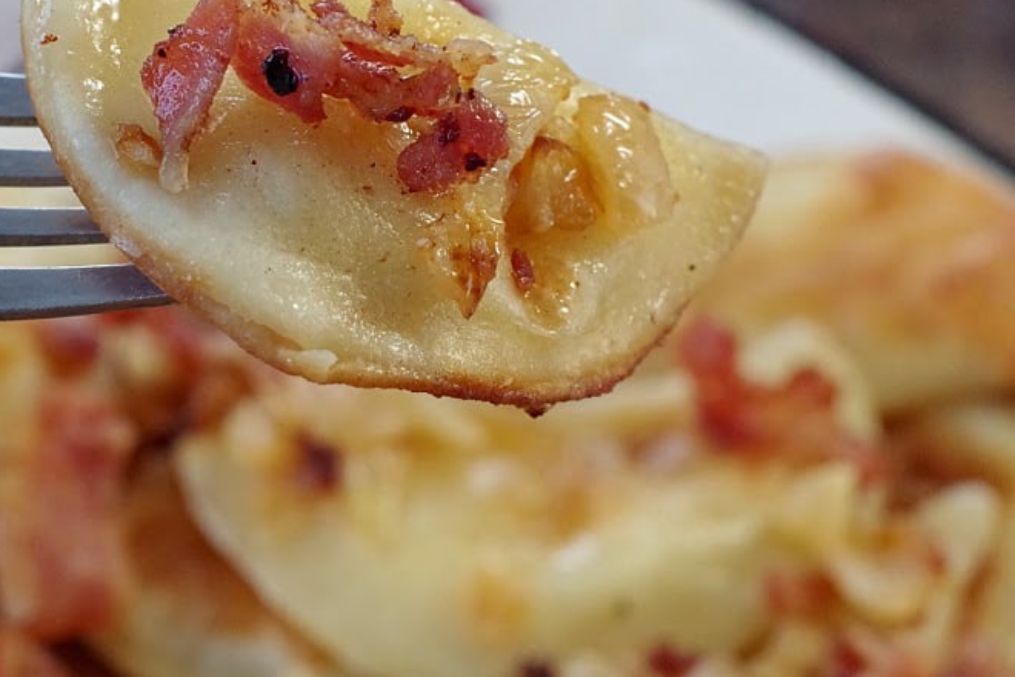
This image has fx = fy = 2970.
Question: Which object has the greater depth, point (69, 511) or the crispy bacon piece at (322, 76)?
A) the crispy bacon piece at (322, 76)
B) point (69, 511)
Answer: B

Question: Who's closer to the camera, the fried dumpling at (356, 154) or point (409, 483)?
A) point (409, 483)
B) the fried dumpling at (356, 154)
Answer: B

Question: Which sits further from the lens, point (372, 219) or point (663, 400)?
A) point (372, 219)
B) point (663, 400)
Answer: B

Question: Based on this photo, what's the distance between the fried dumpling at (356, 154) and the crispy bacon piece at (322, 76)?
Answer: 1.4 cm

